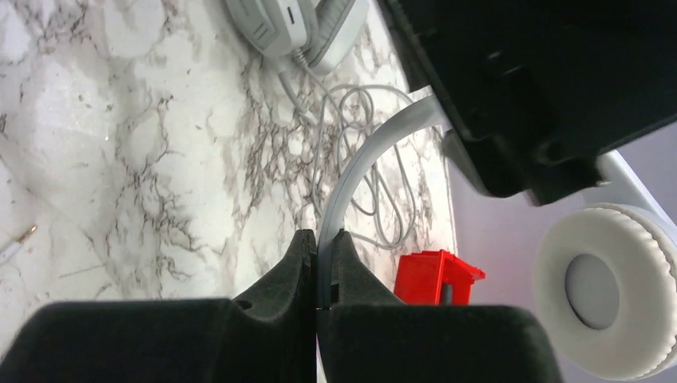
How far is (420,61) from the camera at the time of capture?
8.1cm

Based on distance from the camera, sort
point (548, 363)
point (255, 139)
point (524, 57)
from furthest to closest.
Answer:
point (255, 139) → point (524, 57) → point (548, 363)

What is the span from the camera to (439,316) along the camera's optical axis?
0.107ft

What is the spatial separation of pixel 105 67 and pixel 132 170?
89 millimetres

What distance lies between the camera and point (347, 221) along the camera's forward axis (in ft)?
1.543

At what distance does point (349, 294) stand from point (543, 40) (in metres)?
0.067

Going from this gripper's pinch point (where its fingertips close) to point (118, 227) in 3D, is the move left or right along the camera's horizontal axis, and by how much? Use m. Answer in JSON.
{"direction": "left", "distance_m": 0.181}

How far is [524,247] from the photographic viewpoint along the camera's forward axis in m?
0.591

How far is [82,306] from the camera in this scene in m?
0.034

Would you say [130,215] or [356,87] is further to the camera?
[356,87]

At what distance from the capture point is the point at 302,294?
0.275ft

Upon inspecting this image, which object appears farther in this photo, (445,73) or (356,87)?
(356,87)

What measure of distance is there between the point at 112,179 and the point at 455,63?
0.995 feet

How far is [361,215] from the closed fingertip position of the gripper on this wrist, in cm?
34.2

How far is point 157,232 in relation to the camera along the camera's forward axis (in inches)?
12.13

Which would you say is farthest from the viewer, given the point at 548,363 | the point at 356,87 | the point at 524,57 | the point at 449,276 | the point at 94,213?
the point at 449,276

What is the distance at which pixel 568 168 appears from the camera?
7.2cm

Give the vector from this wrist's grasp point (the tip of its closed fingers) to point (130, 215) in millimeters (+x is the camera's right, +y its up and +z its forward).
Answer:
(-175, 0, 146)

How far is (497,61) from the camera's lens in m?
0.073

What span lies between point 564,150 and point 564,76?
15 mm

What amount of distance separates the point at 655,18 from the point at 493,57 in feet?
0.084

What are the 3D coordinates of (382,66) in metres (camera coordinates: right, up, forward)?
(0.067, 0.204, 0.554)

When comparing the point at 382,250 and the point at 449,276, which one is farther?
the point at 449,276

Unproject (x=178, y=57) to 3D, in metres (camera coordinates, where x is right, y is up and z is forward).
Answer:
(-0.158, 0.132, 0.334)

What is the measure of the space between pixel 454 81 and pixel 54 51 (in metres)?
0.326

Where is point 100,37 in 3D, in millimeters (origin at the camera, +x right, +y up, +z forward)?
(-203, 133, 290)

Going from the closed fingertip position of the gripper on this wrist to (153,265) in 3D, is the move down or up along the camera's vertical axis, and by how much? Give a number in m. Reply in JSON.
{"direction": "down", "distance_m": 0.044}
